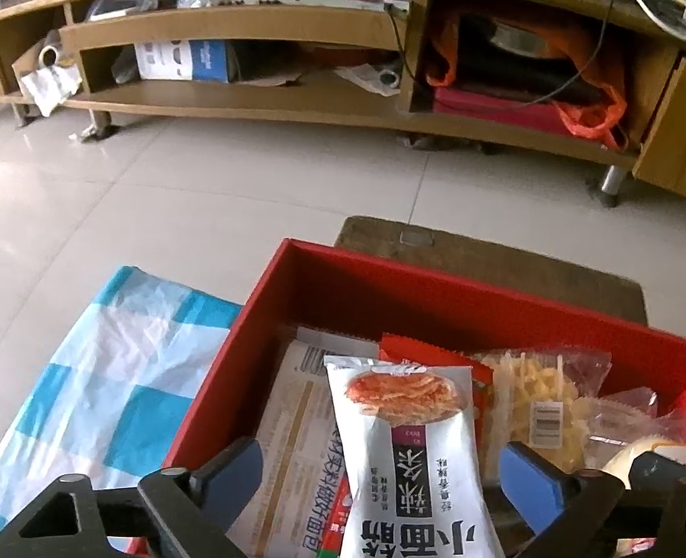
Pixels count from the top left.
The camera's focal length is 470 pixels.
How far into the scene is the dark wooden board at pixel [509, 263], counting from the camera, in m? A rough figure will do.
Answer: It's about 0.37 m away.
in the picture how much farther away the long TV cabinet at pixel [322, 101] is than the waffle packet at pixel [541, 399]
Measure in m. A rough figure will do.
Answer: The long TV cabinet at pixel [322, 101] is farther by 0.57 m.
What is the direct line distance between the red box at pixel [447, 300] and the waffle packet at pixel [541, 399], in m? A rough figure will do.
Answer: About 0.08 m.
What's the camera depth reading for the silver noodle-snack packet at pixel [403, 450], in m? A rough figure will do.
Answer: The depth is 0.17 m.
I'd like the distance from the camera to the blue-and-white checked cloth at pixel [93, 388]. Measure in m. A rough figure will do.
Answer: 0.26 m or so.
how far is the long TV cabinet at pixel [322, 101] from the silver noodle-snack packet at pixel [403, 450] in real life
Measure in m. A rough figure will do.
Answer: It's about 0.73 m.
Looking at this photo, what's the depth of the red box at pixel [447, 300], in m? A rough figure will do.
Answer: That's 0.25 m.
What's the z-distance of the point at [190, 341] from the camera, in m? A rough figure will do.
Answer: The depth is 0.29 m.
